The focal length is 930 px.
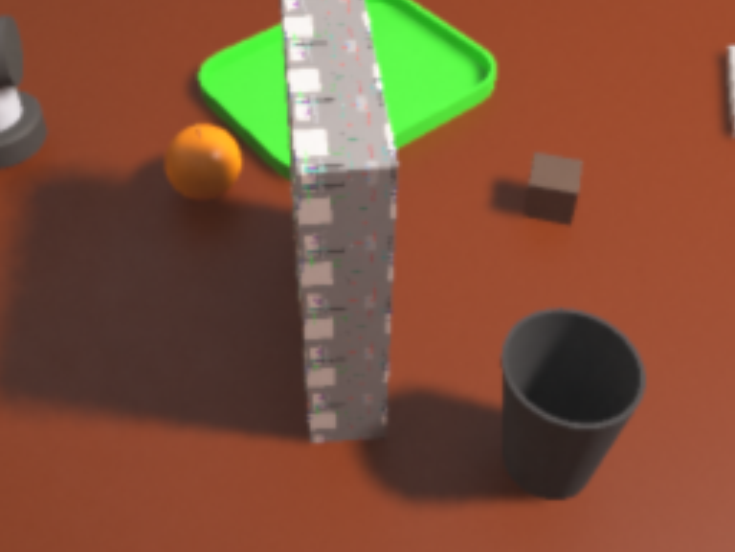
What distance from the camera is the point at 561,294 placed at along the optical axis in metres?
0.79

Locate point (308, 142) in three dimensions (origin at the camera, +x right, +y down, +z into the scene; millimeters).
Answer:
(-32, -72, 501)

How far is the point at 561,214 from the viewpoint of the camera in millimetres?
826

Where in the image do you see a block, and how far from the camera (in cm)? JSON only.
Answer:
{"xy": [552, 188], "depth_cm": 80.6}

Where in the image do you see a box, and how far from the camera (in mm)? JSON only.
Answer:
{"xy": [340, 196], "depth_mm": 504}

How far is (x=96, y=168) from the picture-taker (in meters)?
0.87

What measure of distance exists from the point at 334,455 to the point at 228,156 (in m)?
0.28

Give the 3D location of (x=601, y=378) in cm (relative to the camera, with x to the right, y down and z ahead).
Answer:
(15.3, 6.4, 65.6)

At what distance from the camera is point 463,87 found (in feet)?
3.10

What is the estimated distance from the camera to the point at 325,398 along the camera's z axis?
65.6 centimetres

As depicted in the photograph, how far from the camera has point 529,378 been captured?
0.67 meters

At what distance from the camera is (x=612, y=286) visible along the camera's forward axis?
2.608 ft

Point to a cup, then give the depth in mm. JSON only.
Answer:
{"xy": [569, 386], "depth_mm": 681}

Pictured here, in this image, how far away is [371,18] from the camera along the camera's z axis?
1020 millimetres
